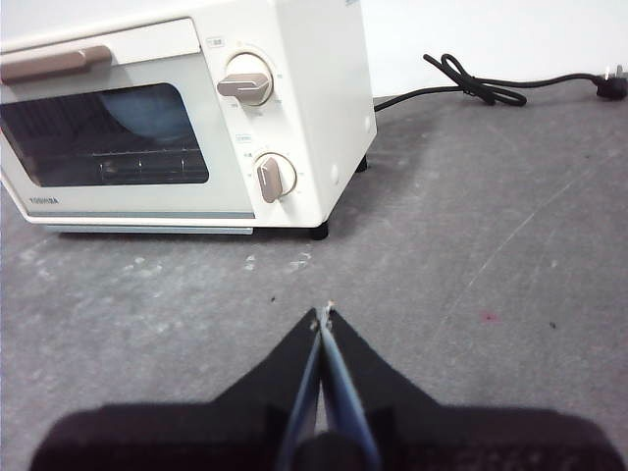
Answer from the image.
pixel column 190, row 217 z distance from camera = 41.9 centimeters
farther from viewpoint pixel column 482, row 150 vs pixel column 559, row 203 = pixel column 482, row 150
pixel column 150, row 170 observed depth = 40.4 centimeters
